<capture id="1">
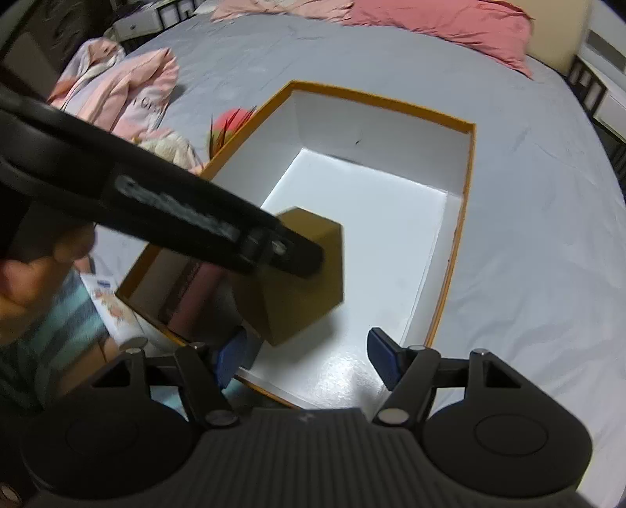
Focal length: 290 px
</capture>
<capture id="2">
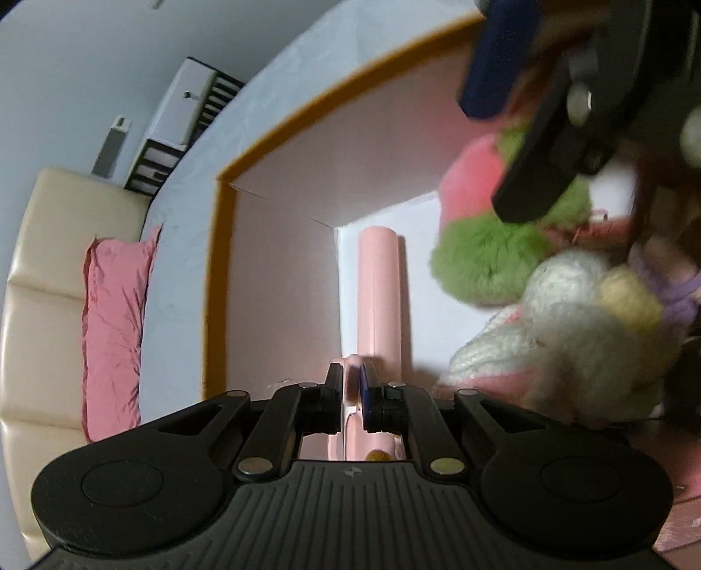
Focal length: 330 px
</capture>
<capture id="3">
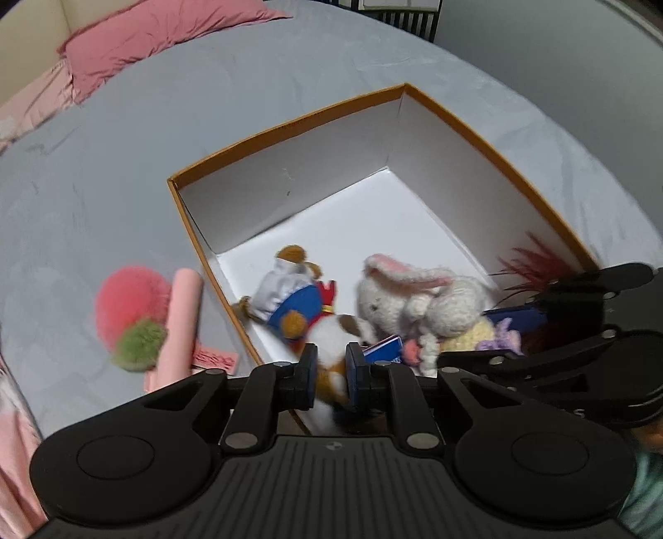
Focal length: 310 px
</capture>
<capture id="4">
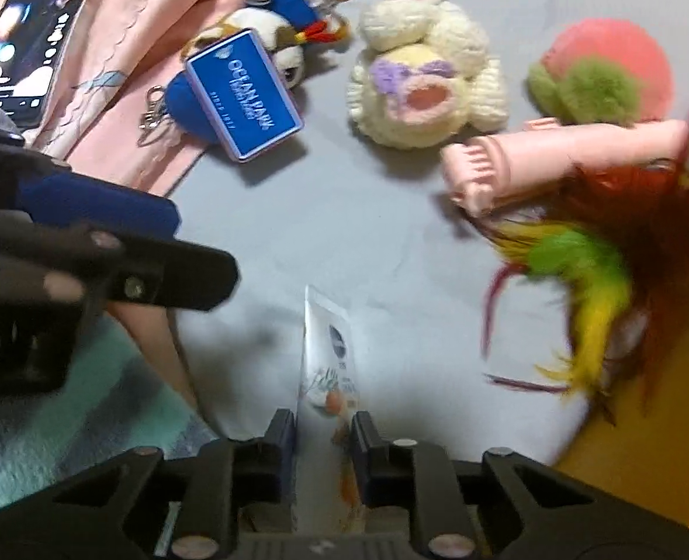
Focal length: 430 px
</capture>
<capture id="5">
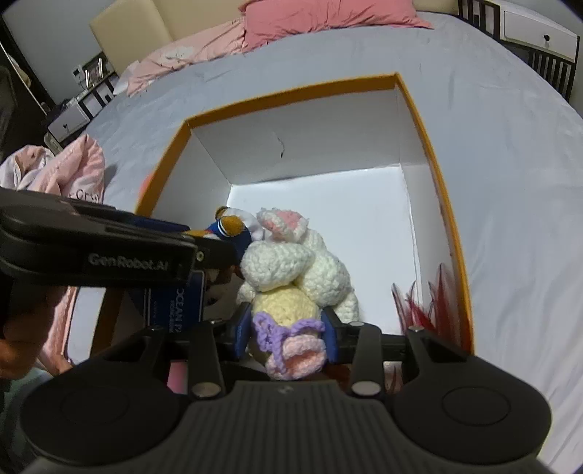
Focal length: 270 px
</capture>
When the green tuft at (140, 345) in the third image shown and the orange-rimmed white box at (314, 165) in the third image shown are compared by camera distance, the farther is the orange-rimmed white box.
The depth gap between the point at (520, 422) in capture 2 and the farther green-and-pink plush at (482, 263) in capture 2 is 5.7 centimetres.
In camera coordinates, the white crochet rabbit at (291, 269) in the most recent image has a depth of 13.6 centimetres.
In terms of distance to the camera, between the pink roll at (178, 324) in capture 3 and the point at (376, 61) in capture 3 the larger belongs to the point at (376, 61) in capture 3.
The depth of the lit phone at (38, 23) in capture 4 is 20.1 centimetres.
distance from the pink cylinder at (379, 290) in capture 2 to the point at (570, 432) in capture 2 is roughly 12.9 centimetres
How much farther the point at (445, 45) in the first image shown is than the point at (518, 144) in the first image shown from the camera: 22.9 centimetres.
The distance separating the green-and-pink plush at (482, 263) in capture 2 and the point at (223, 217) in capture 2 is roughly 12.3 centimetres.
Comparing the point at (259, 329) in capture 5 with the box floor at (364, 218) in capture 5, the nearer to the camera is the point at (259, 329) in capture 5.
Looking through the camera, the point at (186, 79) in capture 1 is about 59.6 centimetres away.
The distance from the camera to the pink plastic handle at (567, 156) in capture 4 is 18.8 centimetres.
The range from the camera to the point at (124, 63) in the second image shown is 92.5 centimetres.
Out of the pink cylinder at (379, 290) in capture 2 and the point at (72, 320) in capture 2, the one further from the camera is the point at (72, 320) in capture 2.
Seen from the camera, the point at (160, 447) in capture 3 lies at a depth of 5.2 centimetres.
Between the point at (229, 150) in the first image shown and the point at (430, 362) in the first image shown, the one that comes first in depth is the point at (430, 362) in the first image shown.
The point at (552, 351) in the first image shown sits 24.2 centimetres from the camera.
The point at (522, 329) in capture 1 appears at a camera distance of 26.1 centimetres.
